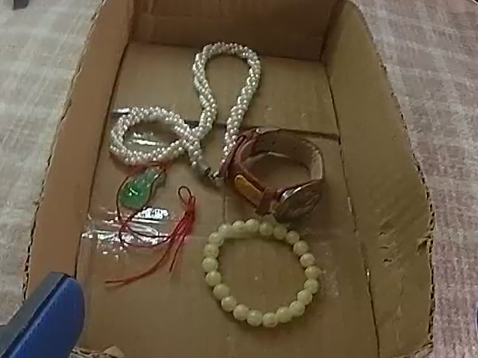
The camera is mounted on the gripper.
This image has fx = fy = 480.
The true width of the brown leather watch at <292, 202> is 55 millimetres.
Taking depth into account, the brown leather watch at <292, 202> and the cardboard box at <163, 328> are 96 millimetres apart.
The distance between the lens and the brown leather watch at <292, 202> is 256 millimetres.
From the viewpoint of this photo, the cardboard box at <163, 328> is 211 millimetres away.
